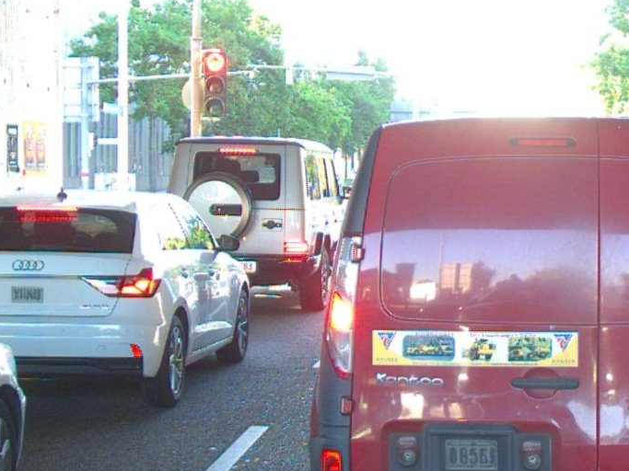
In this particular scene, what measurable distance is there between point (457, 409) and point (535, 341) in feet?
1.13

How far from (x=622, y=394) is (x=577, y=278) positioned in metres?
0.41

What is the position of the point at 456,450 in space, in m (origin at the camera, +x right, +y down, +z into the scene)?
(0.48, 0.70, 5.08)

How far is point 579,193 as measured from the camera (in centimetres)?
503

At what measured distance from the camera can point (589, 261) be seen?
16.4ft

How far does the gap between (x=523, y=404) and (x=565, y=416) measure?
0.15 meters

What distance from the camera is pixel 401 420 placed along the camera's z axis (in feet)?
16.9

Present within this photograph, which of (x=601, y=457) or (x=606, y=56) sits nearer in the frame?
(x=601, y=457)

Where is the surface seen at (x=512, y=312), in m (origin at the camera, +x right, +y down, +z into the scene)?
(0.66, 0.25, 4.99)

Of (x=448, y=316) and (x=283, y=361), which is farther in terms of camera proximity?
(x=283, y=361)

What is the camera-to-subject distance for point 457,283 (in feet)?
16.6

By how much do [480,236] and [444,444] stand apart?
688 mm

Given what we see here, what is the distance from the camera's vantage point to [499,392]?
5049 mm

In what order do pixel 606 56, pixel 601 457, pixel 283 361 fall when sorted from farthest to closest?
pixel 606 56 > pixel 283 361 > pixel 601 457

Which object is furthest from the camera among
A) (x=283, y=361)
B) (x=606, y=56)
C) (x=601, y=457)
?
(x=606, y=56)

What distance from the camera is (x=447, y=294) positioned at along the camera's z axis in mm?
5039

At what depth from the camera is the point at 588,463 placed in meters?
4.97

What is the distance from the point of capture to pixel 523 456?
4.98 meters

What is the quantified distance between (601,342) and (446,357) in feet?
1.75

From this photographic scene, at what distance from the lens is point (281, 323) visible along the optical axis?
53.8 ft

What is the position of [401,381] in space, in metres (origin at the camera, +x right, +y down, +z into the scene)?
(0.30, 0.47, 5.10)

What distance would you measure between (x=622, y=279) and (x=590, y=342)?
233 millimetres

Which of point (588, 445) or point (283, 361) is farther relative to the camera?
point (283, 361)
